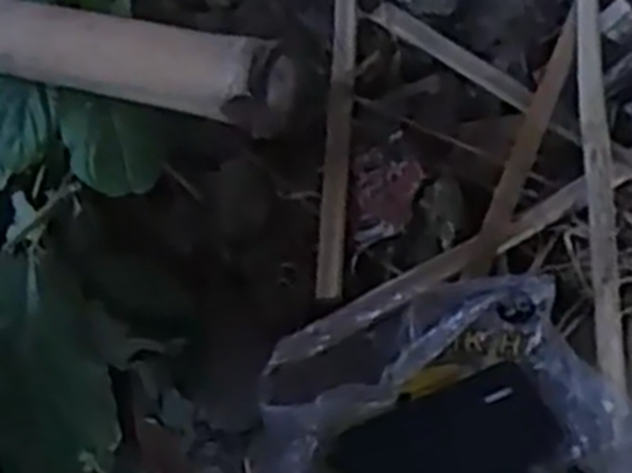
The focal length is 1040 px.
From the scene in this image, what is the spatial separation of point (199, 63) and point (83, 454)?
263 mm

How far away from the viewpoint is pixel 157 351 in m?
0.783

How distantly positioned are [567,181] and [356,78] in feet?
0.729

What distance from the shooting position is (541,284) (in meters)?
0.852

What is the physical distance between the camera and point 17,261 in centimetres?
67.2

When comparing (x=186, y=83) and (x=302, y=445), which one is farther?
(x=302, y=445)

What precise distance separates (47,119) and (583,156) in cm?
47.7

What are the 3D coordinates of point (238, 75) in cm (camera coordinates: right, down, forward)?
(-4.6, -9.5, 62.1)

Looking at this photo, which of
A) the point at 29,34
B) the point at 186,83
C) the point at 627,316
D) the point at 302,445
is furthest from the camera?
the point at 627,316

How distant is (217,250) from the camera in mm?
903

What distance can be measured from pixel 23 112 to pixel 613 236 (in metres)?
0.507

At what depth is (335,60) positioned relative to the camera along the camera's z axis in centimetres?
100.7

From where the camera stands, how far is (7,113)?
29.82 inches

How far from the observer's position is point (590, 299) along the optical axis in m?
0.900

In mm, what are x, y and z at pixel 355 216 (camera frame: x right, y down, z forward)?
(34, -18, 927)

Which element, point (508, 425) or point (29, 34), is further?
point (508, 425)

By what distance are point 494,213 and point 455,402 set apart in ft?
0.627

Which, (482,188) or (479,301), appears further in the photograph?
(482,188)

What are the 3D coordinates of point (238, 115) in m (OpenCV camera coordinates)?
(-0.049, -0.076, 0.651)

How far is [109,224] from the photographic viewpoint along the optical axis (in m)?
0.796

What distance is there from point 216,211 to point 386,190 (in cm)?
15.4

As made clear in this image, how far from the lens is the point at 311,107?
105.6cm

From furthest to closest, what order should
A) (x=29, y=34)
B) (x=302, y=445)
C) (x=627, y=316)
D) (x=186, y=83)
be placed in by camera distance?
1. (x=627, y=316)
2. (x=302, y=445)
3. (x=29, y=34)
4. (x=186, y=83)
